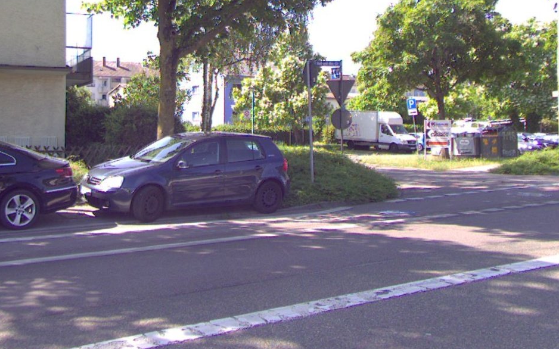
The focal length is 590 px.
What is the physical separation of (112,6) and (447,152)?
21244mm

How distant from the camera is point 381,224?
30.9ft

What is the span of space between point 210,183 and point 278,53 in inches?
1550

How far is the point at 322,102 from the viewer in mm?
46101

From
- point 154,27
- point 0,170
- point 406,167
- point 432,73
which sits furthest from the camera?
point 432,73

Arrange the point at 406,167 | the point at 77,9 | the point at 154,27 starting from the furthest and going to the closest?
the point at 406,167
the point at 77,9
the point at 154,27

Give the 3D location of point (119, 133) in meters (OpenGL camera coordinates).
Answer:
(-4.74, 1.15, -16.86)

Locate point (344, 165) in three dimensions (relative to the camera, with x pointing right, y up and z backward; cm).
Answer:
(157, 24, -1526)

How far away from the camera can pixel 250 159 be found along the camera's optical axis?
11340mm

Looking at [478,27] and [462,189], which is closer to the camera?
[462,189]

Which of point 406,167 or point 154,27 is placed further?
point 406,167

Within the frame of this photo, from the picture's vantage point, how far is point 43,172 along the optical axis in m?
8.98

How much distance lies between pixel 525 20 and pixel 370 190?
190ft

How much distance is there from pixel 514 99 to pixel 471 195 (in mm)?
54796

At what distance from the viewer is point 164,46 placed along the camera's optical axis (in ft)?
44.1

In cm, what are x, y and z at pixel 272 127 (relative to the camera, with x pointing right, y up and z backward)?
(-76, 410, -5325)

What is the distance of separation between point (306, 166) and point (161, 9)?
501 centimetres

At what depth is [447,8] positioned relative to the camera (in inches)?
1147

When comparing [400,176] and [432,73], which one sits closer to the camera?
[400,176]

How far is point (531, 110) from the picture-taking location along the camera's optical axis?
69.4 metres

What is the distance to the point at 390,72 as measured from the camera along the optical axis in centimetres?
3278

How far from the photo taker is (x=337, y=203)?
41.9ft

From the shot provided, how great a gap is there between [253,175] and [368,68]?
18681mm
